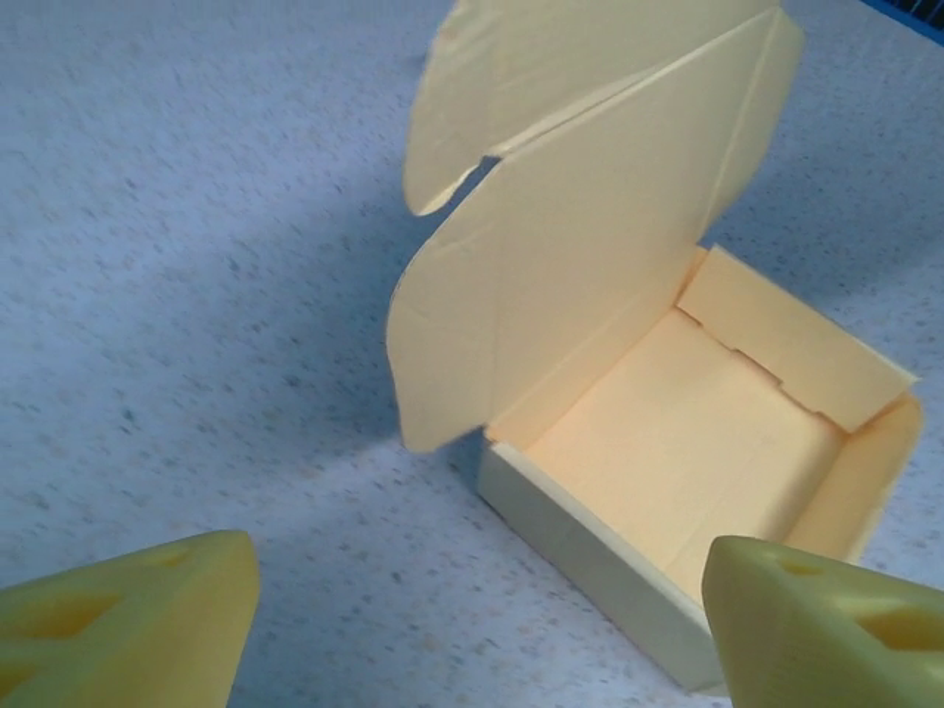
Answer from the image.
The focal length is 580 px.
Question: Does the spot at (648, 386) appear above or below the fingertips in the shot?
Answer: Above.

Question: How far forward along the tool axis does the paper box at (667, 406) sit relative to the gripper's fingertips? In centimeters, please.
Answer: Roughly 15.4 cm.

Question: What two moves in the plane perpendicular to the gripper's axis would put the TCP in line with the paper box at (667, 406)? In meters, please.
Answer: Right: 0.084 m, down: 0.066 m.

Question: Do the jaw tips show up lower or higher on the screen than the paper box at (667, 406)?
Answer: Lower.

